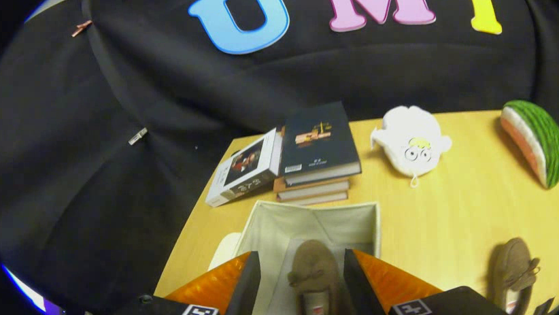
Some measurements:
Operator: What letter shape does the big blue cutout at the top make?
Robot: the letter U
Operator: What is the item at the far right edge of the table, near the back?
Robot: a watermelon slice toy
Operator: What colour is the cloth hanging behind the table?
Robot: The cloth is black.
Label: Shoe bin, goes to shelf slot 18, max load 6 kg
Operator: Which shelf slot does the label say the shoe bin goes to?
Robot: slot 18
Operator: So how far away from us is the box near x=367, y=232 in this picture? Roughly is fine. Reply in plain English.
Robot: Around 32 centimeters.
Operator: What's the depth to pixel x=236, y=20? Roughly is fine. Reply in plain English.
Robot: 59 centimeters.
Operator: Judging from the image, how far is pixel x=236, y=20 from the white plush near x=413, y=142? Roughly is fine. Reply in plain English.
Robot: Close to 68 centimeters.
